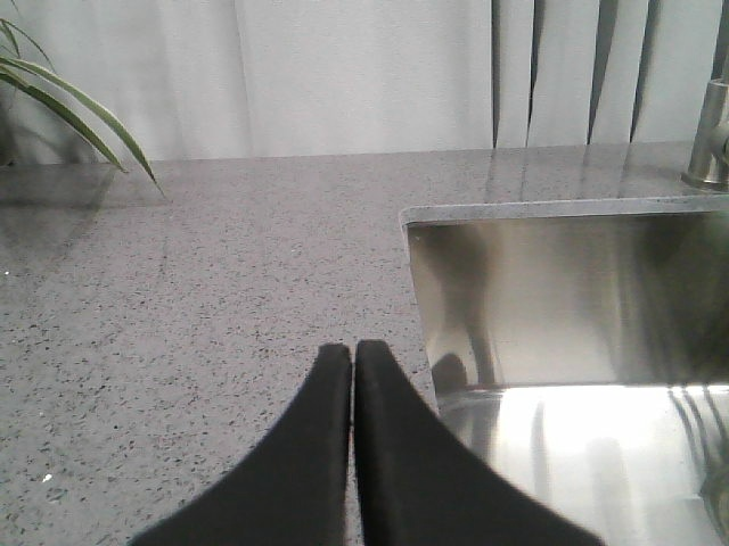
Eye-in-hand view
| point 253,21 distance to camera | 23.3 in |
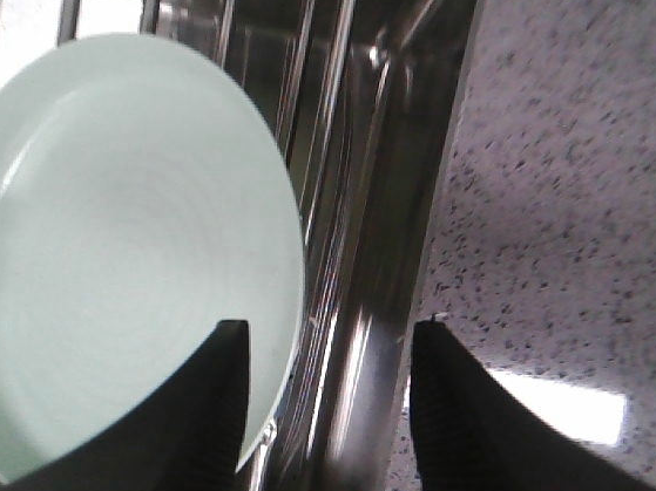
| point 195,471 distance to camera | 3.0 in |
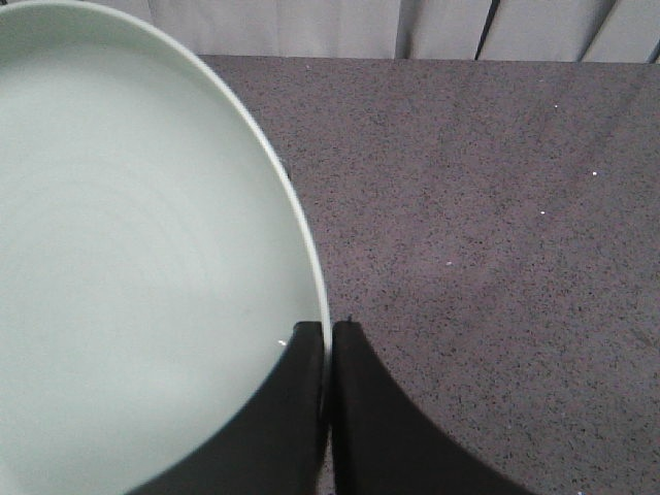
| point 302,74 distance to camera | 24.3 in |
